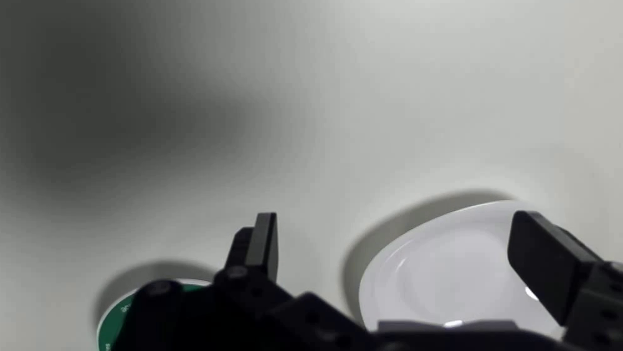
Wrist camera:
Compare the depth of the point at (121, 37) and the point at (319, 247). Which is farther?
the point at (319, 247)
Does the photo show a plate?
yes
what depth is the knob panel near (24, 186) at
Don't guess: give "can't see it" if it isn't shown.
can't see it
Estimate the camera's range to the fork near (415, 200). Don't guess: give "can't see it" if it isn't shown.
can't see it
